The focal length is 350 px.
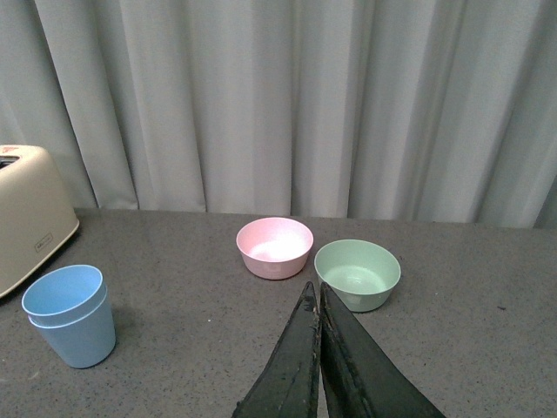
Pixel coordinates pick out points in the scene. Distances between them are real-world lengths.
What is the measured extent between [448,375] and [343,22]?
19.36 inches

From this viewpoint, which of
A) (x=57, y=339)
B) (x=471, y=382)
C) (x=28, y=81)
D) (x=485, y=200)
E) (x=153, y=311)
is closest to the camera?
(x=57, y=339)

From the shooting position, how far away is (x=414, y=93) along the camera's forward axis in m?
0.57

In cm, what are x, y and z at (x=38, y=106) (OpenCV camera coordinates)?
(-42.0, -18.6, 59.9)

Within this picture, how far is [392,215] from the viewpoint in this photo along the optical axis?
694 mm

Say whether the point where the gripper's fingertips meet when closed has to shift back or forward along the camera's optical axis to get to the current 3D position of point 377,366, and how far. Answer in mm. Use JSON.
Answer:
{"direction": "back", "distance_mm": 33}

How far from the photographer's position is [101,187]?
2.267 feet

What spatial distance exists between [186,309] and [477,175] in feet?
1.82

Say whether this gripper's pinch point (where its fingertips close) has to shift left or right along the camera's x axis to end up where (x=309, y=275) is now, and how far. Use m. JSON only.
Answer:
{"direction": "right", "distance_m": 0.039}

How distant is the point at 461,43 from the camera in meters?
0.56

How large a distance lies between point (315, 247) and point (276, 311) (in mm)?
165

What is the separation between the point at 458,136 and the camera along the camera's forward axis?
2.039 feet

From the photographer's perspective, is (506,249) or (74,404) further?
(506,249)

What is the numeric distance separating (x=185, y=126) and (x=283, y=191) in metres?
0.21

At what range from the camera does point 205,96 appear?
59.7 centimetres

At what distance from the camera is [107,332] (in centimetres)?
39.5

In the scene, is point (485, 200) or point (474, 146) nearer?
point (474, 146)

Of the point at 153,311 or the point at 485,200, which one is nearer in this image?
the point at 153,311

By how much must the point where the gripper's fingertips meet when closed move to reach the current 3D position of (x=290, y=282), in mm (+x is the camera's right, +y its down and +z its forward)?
(9, 82, 423)

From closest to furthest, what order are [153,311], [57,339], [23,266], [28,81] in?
[57,339]
[153,311]
[23,266]
[28,81]

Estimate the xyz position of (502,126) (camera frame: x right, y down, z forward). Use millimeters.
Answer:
(382, -148, 587)

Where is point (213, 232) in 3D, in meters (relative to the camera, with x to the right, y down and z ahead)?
(-0.122, 0.035, 0.648)

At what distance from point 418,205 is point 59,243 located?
26.71 inches

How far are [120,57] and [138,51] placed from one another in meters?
0.07

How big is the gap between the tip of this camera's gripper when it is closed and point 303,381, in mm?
38

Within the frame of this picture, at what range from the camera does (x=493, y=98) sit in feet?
1.84

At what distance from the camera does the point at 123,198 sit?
710 mm
